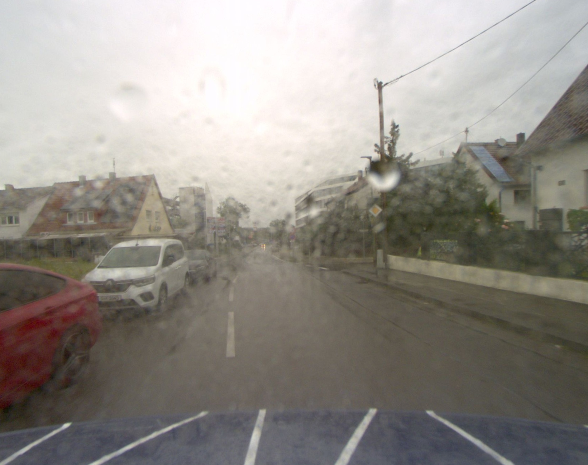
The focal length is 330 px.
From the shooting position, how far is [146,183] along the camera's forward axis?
32.7 meters

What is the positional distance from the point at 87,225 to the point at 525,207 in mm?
41272

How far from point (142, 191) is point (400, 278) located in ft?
88.7

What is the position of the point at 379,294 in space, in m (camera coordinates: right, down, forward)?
(2.74, 2.07, 10.99)

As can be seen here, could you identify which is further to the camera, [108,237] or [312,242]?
[312,242]

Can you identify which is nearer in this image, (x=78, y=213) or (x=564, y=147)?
(x=564, y=147)

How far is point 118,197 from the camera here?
105ft

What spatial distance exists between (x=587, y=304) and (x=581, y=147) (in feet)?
23.3

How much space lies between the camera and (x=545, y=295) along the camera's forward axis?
8034 mm

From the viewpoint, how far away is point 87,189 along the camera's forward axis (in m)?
33.6

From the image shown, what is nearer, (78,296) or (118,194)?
(78,296)

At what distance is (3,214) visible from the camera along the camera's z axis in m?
31.0

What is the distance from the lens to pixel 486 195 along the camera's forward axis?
26816 mm

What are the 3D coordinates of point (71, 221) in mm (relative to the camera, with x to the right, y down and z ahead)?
(-22428, -1068, 30732)

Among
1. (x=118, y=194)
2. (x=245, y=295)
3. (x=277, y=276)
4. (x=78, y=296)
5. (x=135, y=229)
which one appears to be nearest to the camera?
(x=78, y=296)

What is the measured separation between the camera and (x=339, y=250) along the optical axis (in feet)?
94.1

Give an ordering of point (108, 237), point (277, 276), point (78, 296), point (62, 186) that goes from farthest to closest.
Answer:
point (62, 186)
point (108, 237)
point (277, 276)
point (78, 296)

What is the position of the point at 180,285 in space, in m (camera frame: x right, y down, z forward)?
(-3.39, 1.59, 9.32)

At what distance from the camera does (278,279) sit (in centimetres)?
1503

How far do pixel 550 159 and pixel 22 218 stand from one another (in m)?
40.9

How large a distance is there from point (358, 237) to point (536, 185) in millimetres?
15067

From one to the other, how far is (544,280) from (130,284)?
30.9 feet

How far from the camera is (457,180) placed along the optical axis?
27921mm
